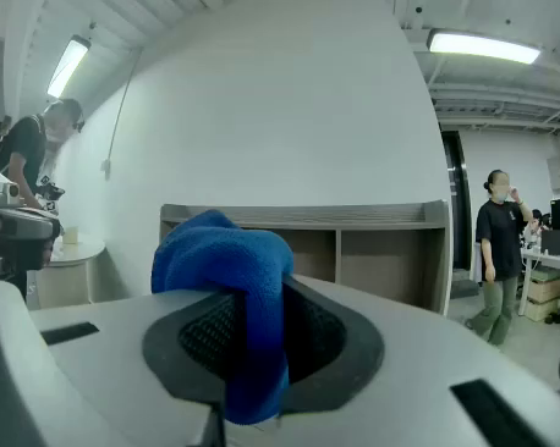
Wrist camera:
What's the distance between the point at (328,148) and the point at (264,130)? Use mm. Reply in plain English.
About 245 millimeters apart.
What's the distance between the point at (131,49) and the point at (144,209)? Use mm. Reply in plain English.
About 1774 millimeters apart.
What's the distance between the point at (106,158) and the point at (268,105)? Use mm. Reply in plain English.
About 1397 millimeters apart.
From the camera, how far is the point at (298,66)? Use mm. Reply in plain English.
Somewhere near 556 millimeters.
